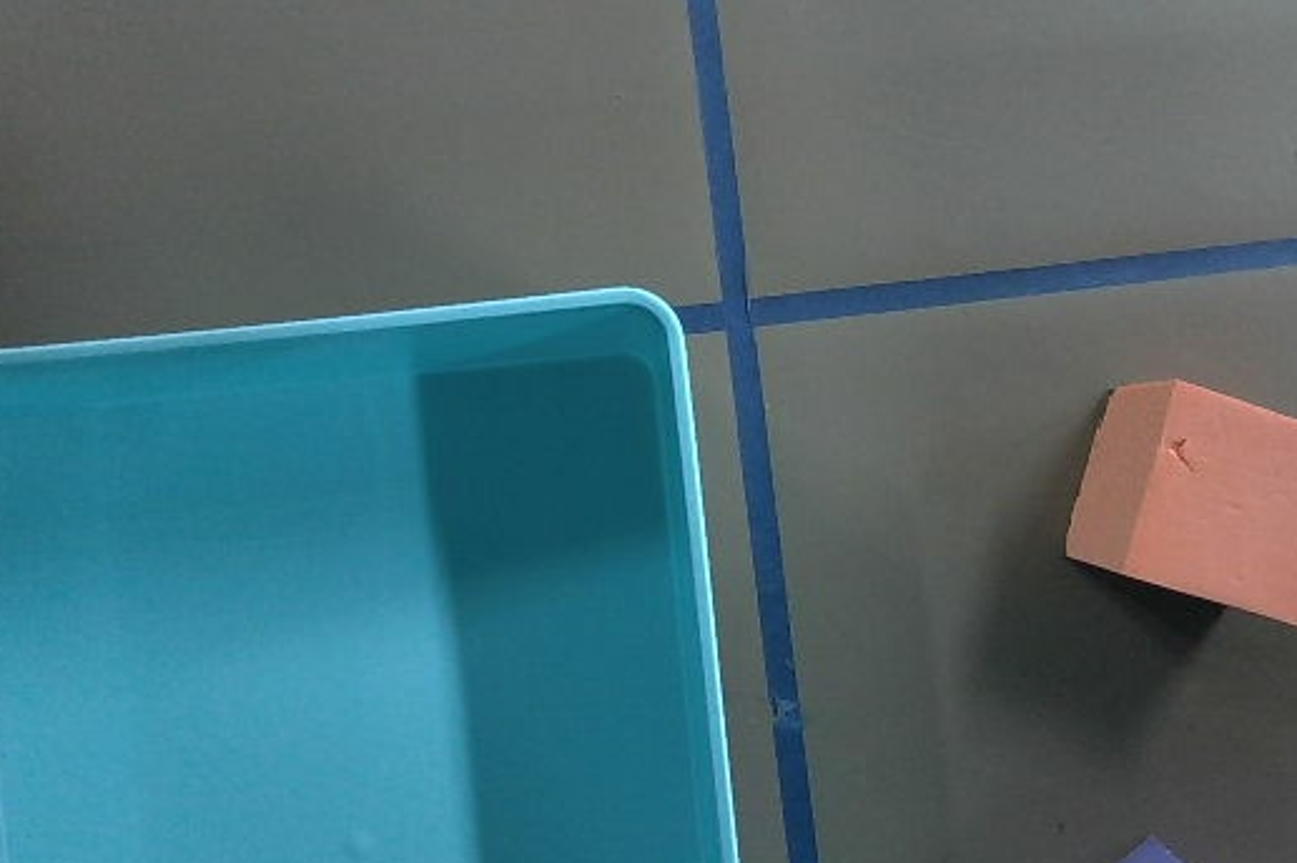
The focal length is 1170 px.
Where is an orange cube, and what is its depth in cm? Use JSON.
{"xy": [1217, 495], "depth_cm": 35.2}
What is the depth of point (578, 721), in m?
0.386
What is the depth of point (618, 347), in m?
0.370
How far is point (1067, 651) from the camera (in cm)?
40.3
